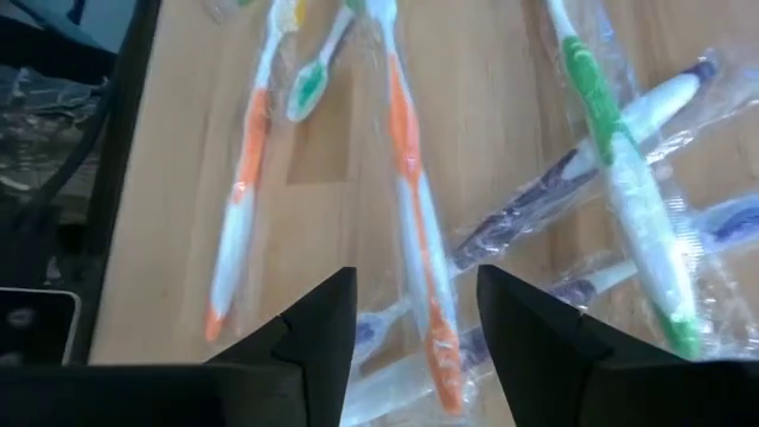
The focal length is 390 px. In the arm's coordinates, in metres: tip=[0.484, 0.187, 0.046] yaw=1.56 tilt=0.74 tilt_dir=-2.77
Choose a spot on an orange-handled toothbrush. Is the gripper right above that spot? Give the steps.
Orange-handled toothbrush: at (415, 225)
Spot straight below the gripper: (439, 287)
Gap right in the image ≈ -0.007 m
Gap up in the image ≈ 0.022 m
Image right, in the arm's axes = (cos(yaw), sin(yaw)) = (cos(1.56), sin(1.56)) = (0.011, 1.000)
Image up, in the arm's axes = (-sin(yaw), cos(yaw)) = (-1.000, 0.011)
Move = gap right · image right + gap up · image up = -0.007 · (0.011, 1.000) + 0.022 · (-1.000, 0.011) = (-0.022, -0.007) m
Target = tip + move = (0.484, 0.187) + (-0.022, -0.007) = (0.462, 0.180) m
Distance to move = √((-0.022)² + (-0.007)²) = 0.023 m
Lined up (within 0.02 m)? 0.023 ≥ 0.02, so no
